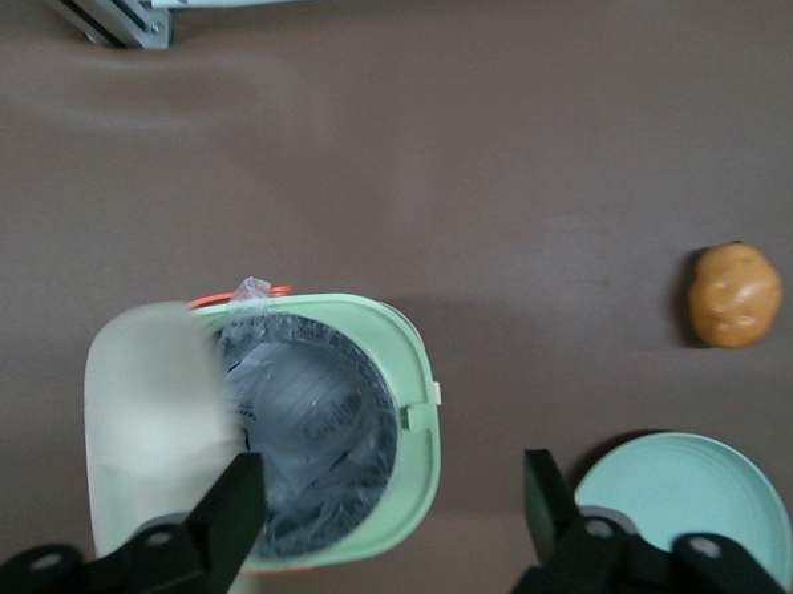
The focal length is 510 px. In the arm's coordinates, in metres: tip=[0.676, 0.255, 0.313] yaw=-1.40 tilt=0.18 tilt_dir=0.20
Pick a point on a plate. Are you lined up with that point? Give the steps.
Plate: at (680, 484)
Going straight down, the gripper lands at: (418, 378)
Error right in the image: about 0.226 m
Error up in the image: about -0.122 m
Image right, in the arm's axes = (cos(yaw), sin(yaw)) = (cos(-1.40), sin(-1.40)) = (0.170, -0.985)
Image up, in the arm's axes = (-sin(yaw), cos(yaw)) = (0.985, 0.170)
Move = error right * image right + error up * image up = 0.226 * (0.170, -0.985) + (-0.122) * (0.985, 0.170) = (-0.082, -0.243) m
New position = tip + move = (0.676, 0.255) + (-0.082, -0.243) = (0.594, 0.012) m
Distance to move = sqrt((-0.082)^2 + (-0.243)^2) = 0.256 m
Lined up (within 0.02 m)? 0.256 >= 0.02, so no
